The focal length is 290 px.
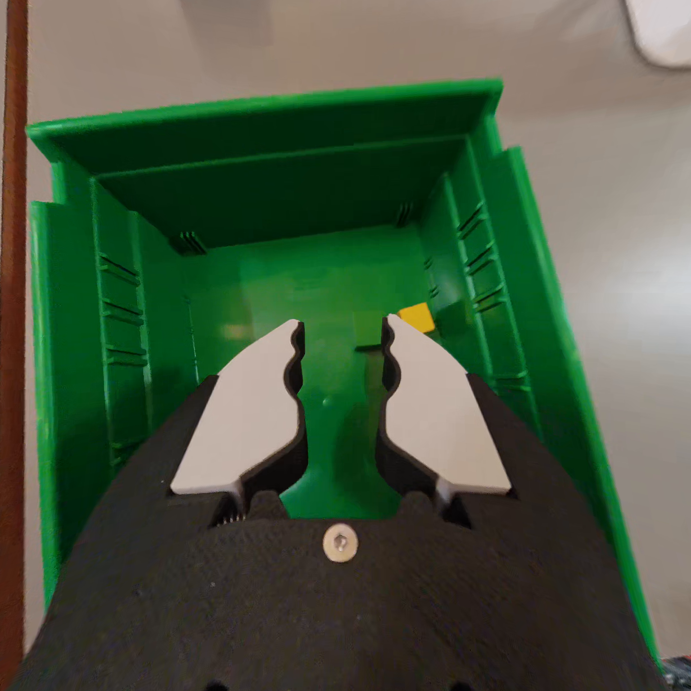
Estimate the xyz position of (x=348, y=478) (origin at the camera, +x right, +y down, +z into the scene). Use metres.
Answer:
(0.002, 0.095, 0.206)

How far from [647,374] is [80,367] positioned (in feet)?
1.205

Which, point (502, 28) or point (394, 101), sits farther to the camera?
point (502, 28)

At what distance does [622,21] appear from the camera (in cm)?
26.9

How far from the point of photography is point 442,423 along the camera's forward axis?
7.6 centimetres

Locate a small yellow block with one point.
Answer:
[416, 317]

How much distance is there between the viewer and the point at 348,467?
0.207 metres

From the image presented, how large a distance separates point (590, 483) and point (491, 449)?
0.090 meters

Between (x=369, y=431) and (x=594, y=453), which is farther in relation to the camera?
(x=369, y=431)

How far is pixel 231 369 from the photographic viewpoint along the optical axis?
96 millimetres

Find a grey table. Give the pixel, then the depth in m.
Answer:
(617, 261), 0.240 m

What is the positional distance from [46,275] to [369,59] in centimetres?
29.6

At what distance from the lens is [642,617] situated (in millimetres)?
112

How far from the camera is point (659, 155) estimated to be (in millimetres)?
253

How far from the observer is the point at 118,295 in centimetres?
15.1

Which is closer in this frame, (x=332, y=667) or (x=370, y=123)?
(x=332, y=667)

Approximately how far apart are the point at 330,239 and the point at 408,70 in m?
0.173

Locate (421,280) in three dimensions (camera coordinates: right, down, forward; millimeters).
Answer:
(60, -51, 227)

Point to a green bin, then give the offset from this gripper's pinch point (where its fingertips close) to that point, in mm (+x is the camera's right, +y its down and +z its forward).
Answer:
(261, 116), offset (-37, -95, -11)

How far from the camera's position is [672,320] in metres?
0.235
